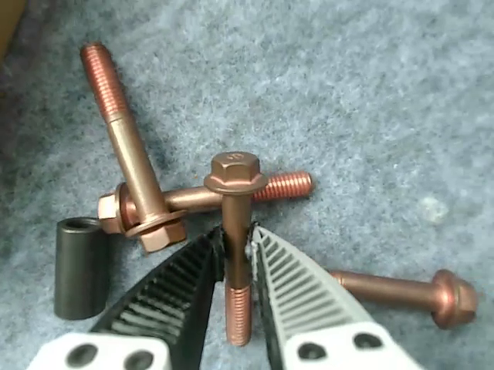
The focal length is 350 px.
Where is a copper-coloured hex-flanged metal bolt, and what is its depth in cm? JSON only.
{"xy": [448, 297], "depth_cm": 12.1}
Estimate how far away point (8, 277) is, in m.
0.14
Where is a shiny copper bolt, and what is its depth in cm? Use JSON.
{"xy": [160, 229], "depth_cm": 10.9}
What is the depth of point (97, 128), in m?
0.13
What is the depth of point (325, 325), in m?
0.08
